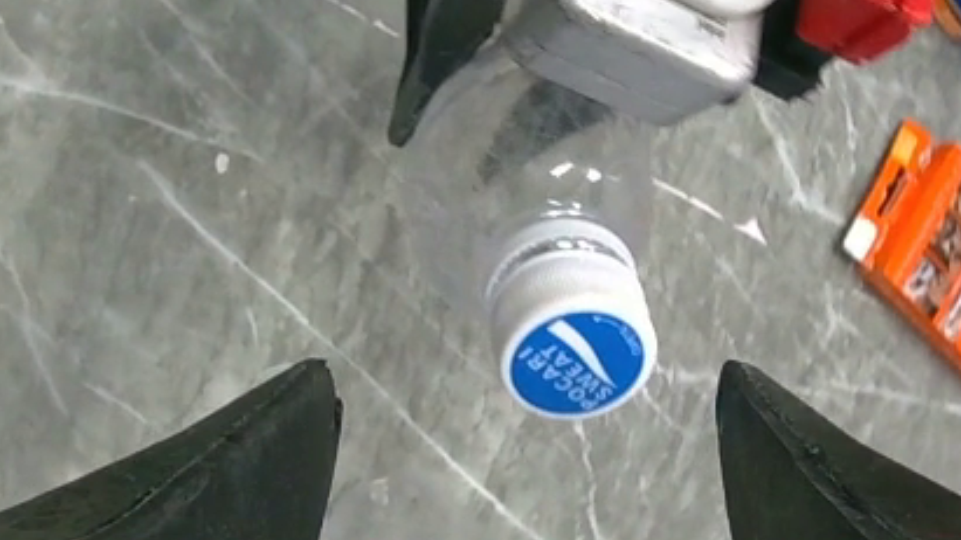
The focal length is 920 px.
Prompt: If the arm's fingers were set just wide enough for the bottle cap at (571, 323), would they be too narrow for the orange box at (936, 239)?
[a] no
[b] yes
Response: b

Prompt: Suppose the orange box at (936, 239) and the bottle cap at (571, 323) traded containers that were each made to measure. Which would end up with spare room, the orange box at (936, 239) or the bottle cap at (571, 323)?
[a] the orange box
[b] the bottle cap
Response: b

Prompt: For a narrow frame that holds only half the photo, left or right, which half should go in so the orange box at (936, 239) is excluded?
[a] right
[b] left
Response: b

